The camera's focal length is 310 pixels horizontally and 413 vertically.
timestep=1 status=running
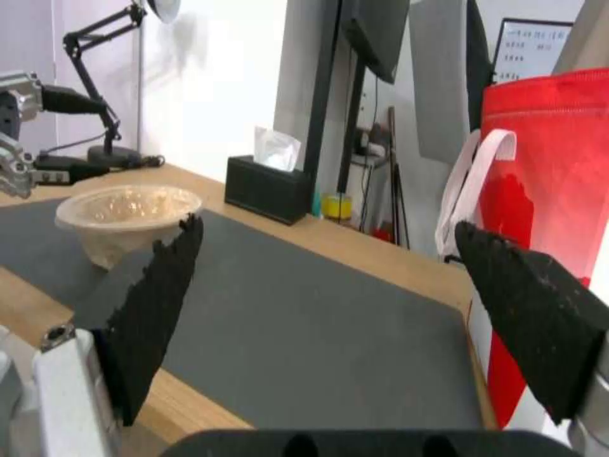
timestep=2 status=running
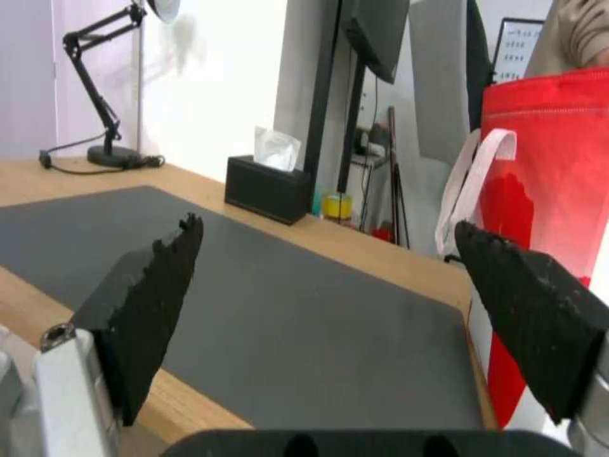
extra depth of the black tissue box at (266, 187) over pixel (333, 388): 0.43 meters
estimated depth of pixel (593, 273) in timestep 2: 0.25 meters
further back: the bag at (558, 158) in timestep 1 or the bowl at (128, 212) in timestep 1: the bowl
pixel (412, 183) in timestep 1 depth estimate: 3.02 meters
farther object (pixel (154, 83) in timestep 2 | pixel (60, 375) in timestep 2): pixel (154, 83) in timestep 2
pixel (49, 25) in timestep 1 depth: 1.24 meters
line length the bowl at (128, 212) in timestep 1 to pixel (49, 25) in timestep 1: 1.19 meters
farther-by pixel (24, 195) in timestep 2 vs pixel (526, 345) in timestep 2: 0.53 meters
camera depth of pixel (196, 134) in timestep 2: 1.06 meters
